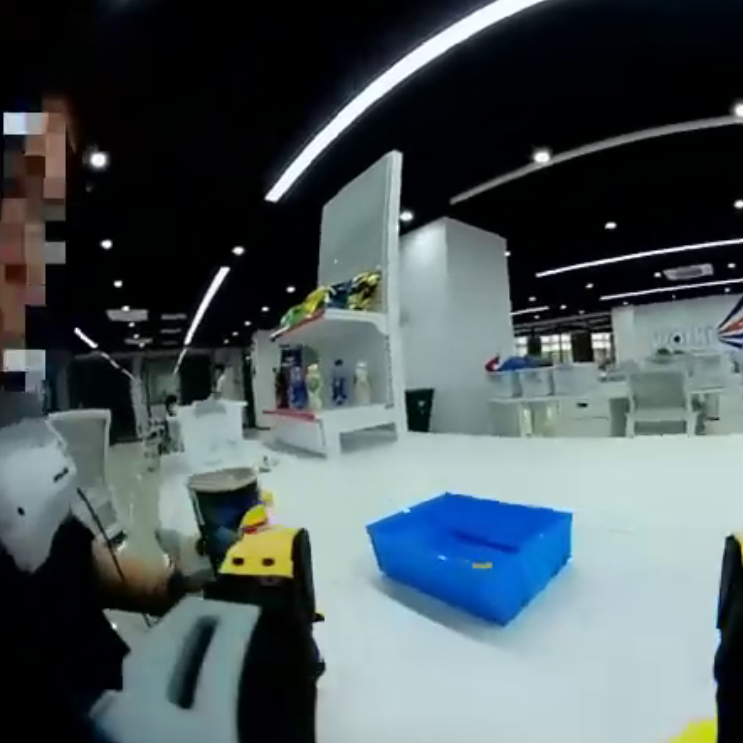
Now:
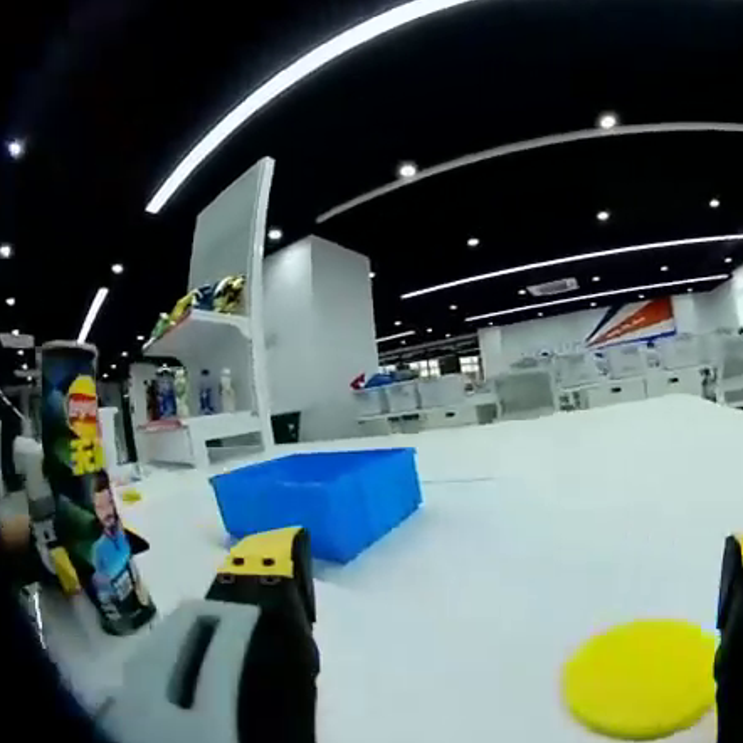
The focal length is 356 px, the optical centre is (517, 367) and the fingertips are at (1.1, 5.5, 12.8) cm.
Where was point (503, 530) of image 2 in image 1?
[640, 602]
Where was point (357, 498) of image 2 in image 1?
[516, 562]
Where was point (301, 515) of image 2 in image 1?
[462, 574]
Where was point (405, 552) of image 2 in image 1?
[554, 613]
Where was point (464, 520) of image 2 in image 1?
[605, 580]
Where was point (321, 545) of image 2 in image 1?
[480, 604]
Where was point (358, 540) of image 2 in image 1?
[515, 599]
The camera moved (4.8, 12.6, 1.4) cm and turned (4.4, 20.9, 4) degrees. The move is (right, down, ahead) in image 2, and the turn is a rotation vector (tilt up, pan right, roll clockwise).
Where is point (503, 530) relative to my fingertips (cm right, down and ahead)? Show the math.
In image 1: (640, 602)
Lens distortion: too large to triangulate
Depth ≈ 30.6 cm
Right of the camera ≈ -1.3 cm
Down from the camera ≈ 15.2 cm
Offset = (right, down, depth) − fingertips = (-1.3, 15.2, 30.6) − (1.1, 5.5, 12.8) = (-2.4, 9.7, 17.8) cm
Between the fingers? no
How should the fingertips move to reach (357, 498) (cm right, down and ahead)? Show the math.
In image 1: (516, 562)
Lens distortion: too large to triangulate
Depth ≈ 28.1 cm
Right of the camera ≈ -14.4 cm
Down from the camera ≈ 11.8 cm
Offset = (right, down, depth) − fingertips = (-14.4, 11.8, 28.1) − (1.1, 5.5, 12.8) = (-15.5, 6.3, 15.3) cm
Between the fingers? no
